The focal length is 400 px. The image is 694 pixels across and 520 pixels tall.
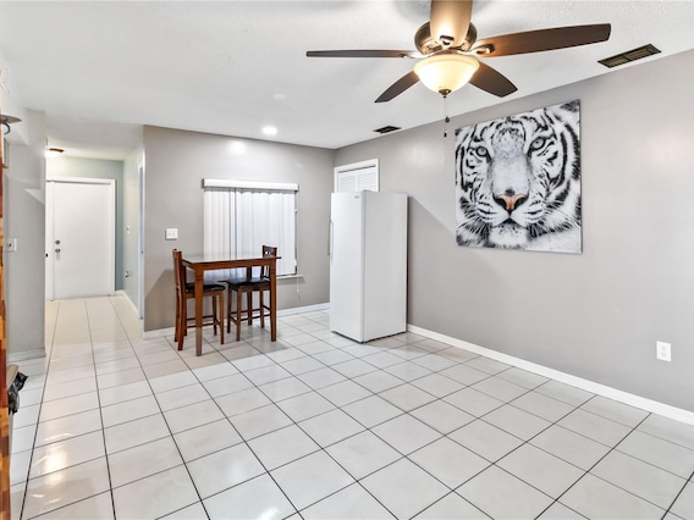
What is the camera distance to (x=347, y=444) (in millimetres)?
2284

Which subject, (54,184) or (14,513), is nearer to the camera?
(14,513)

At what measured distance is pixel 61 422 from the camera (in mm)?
2547

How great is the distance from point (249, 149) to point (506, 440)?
4.22m

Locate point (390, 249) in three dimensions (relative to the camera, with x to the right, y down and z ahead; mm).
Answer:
(482, -114, 4356)

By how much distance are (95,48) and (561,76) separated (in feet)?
10.3

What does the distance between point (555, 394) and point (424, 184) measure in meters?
2.41

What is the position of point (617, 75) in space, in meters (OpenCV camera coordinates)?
(1.91, -1.31, 2.75)

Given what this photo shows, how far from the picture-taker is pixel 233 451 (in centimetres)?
223

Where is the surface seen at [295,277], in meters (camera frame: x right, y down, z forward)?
(-0.71, 0.25, 5.49)

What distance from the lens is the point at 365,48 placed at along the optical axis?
2.42 meters

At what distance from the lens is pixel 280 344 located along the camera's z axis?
4.16m

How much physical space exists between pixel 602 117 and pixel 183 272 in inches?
152

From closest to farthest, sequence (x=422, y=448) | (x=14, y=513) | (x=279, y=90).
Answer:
(x=14, y=513) → (x=422, y=448) → (x=279, y=90)

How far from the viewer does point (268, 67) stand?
2.76 m

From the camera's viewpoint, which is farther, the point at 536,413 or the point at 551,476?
the point at 536,413

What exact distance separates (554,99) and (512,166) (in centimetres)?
59

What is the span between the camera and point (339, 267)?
174 inches

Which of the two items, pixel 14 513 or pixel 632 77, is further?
pixel 632 77

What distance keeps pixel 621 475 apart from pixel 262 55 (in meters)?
3.15

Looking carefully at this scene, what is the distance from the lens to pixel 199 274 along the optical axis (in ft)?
12.5

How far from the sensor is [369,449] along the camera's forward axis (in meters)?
2.24

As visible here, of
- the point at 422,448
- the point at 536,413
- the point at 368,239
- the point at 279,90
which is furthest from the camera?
the point at 368,239
